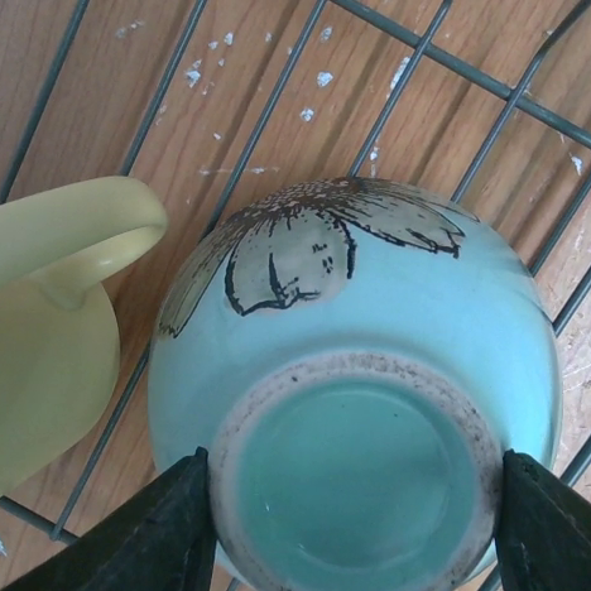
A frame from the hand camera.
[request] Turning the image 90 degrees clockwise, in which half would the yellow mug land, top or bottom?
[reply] top
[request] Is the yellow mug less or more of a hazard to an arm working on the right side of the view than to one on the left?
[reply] less
